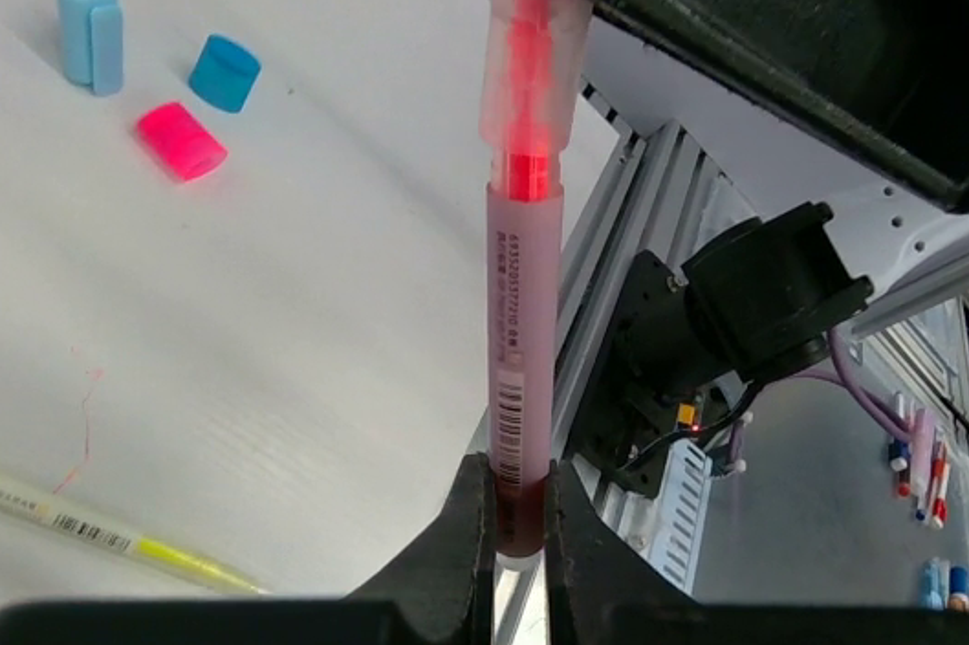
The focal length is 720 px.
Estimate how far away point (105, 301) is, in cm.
28.5
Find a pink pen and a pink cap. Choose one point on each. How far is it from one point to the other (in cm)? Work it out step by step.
Pink pen: at (539, 19), depth ≈ 8.1 cm
Pink cap: at (173, 132), depth ≈ 32.2 cm
Offset across the image ≈ 18.3 cm
Depth offset = 32.2 - 8.1 = 24.1 cm
Straight-line distance = sqrt(offset across the image^2 + depth offset^2) = sqrt(18.3^2 + 24.1^2) = 30.3 cm
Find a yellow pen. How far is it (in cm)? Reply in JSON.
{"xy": [0, 491], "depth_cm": 23.4}
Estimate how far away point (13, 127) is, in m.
0.289
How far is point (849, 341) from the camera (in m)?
0.745
